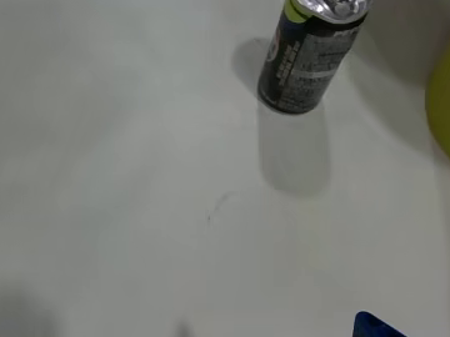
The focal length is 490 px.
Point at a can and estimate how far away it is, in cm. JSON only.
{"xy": [320, 13], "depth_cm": 29.6}
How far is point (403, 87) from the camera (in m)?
0.403
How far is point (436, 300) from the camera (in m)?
0.330
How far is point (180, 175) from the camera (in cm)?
35.6
